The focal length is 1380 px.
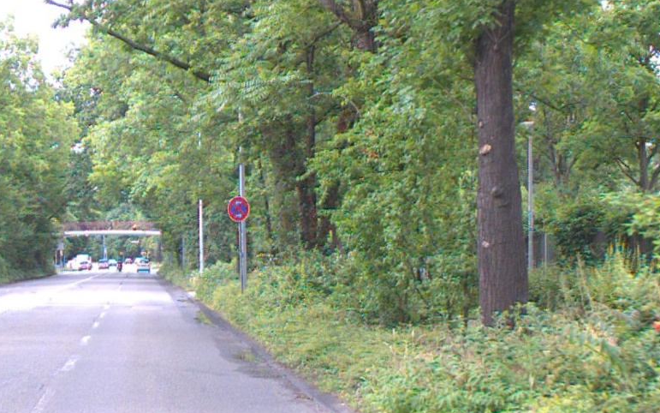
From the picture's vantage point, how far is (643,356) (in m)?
7.59

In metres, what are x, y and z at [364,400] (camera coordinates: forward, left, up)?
(13.58, -0.33, -1.80)

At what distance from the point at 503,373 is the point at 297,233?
19.8m

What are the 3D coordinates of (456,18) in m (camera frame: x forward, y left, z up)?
(12.58, -1.11, 1.59)

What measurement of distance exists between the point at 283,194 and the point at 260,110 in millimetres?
6201

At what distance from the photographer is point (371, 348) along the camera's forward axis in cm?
1670

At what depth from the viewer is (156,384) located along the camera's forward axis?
17.0 meters

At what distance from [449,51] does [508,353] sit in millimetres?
3278

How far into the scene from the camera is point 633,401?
7.44 m

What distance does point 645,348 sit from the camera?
7.71 metres

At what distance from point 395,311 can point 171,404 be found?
7.06 meters

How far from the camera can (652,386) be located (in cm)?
742

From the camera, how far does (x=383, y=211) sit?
1821 centimetres

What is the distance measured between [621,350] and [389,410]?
15.3ft

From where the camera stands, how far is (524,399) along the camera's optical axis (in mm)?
10378

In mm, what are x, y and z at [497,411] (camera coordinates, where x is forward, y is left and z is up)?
(10381, -1229, -1449)

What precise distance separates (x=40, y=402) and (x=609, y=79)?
1991cm

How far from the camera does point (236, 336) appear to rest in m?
27.3
